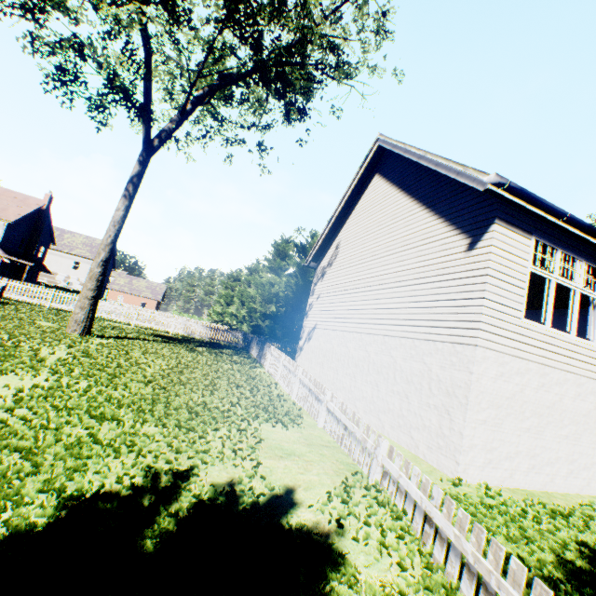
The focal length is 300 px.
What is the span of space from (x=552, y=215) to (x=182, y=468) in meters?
8.69

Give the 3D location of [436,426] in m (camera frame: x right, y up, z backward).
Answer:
(2.99, -2.79, -6.45)

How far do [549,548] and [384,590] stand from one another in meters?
2.61

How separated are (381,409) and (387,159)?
30.5 ft

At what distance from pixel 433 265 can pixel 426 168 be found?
352 centimetres

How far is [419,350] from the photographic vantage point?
24.6 ft

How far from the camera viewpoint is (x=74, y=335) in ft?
37.6

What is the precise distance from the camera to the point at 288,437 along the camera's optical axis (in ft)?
19.5

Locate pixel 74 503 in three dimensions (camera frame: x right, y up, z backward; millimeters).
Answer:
(-2283, -2093, -3037)

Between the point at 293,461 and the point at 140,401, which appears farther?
the point at 140,401

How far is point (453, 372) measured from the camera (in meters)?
6.40

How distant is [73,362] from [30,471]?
196 inches

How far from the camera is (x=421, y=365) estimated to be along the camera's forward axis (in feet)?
24.0

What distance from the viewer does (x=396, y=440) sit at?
7.42 metres

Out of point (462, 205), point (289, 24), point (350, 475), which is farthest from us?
point (289, 24)

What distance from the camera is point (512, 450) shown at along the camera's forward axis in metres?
6.25

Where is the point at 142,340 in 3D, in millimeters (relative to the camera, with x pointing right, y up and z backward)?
(-7776, -2125, -14945)

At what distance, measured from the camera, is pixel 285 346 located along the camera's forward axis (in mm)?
25875

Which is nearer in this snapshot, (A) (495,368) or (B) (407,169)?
(A) (495,368)

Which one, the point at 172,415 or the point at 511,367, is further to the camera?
the point at 511,367

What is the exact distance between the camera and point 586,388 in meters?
7.16

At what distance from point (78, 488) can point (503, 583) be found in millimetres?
4108

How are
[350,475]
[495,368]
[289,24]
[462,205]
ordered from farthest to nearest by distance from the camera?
[289,24] → [462,205] → [495,368] → [350,475]
